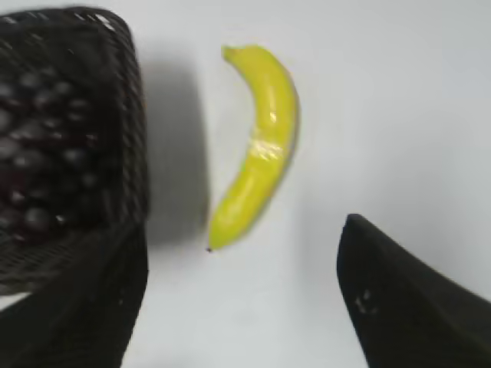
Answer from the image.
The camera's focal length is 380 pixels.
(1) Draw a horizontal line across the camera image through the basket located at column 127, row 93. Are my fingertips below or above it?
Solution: below
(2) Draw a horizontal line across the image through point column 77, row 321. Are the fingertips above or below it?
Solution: above
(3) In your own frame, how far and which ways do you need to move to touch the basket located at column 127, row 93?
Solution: 7 centimeters left; 2 centimeters up; 15 centimeters forward
